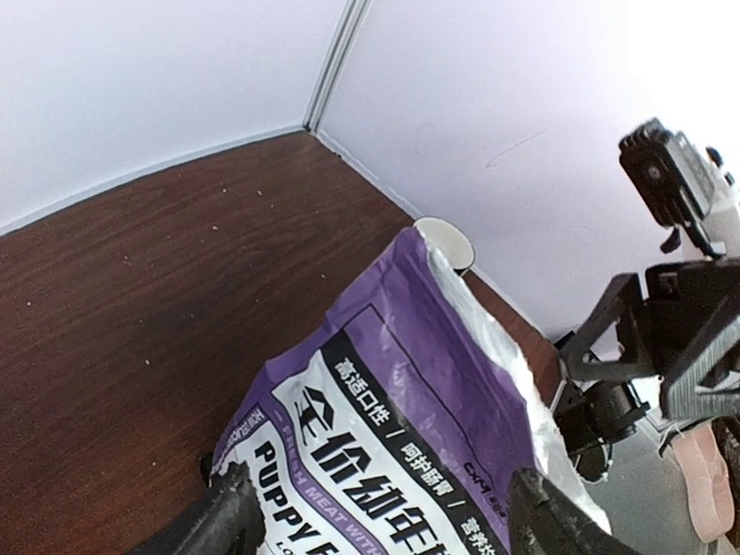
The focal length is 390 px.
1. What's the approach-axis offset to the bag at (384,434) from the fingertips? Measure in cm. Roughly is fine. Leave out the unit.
7
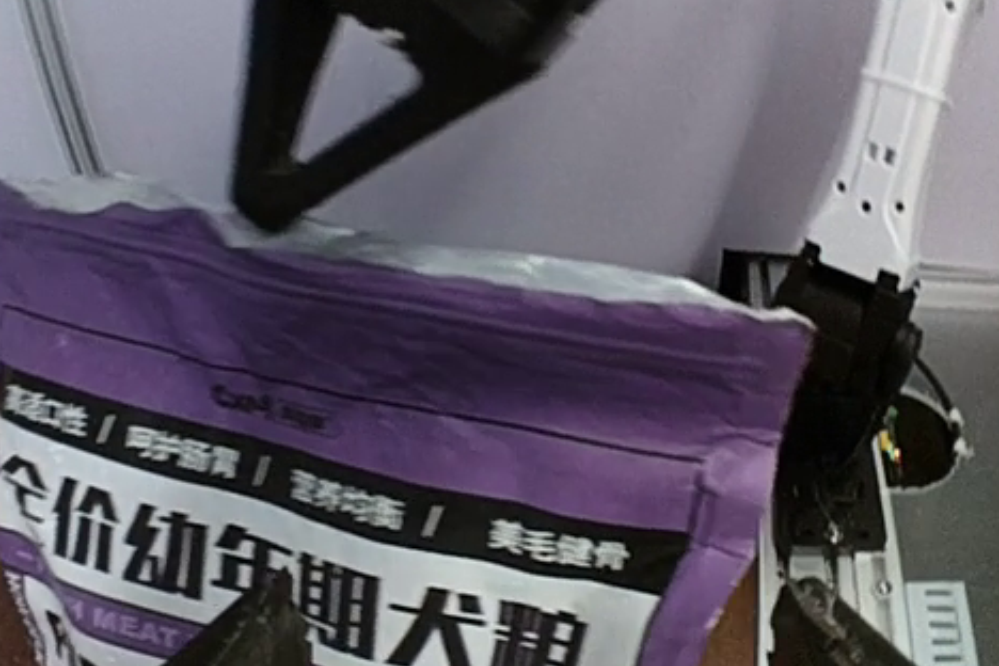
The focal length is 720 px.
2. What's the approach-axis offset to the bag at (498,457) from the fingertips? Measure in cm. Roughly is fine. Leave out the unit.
6
